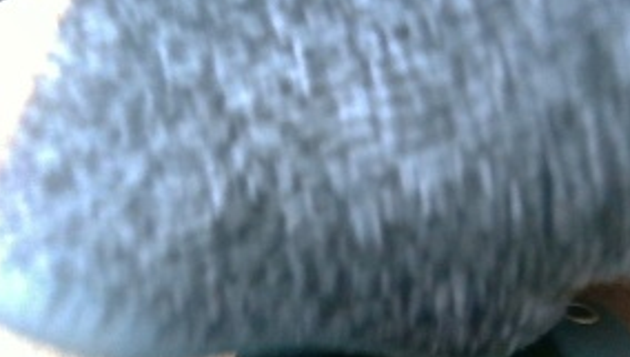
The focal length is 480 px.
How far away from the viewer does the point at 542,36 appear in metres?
0.050

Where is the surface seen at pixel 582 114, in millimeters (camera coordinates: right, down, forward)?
(28, -7, 49)

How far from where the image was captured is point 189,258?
2.19 inches

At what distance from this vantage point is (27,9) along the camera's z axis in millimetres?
400

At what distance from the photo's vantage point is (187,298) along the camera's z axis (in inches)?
2.22

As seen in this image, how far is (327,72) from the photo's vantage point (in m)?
0.055

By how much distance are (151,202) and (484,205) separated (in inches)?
1.47

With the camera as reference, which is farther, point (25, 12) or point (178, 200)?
point (25, 12)

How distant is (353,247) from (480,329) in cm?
2.0

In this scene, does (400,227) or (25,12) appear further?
(25,12)

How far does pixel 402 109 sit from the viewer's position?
53 mm

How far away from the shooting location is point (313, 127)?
0.054 m

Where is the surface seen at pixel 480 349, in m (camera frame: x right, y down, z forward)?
(0.021, 0.022, 0.059)

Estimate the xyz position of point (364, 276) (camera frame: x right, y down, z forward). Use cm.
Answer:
(0.6, 1.1, 5.4)

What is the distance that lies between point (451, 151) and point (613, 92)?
0.71 inches

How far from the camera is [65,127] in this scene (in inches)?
2.39

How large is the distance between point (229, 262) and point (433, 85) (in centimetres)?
3.0

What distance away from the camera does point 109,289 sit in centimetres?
5.8

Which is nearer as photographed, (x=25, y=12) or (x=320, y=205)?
(x=320, y=205)

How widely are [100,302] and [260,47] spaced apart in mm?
35

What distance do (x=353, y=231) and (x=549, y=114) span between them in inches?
0.96
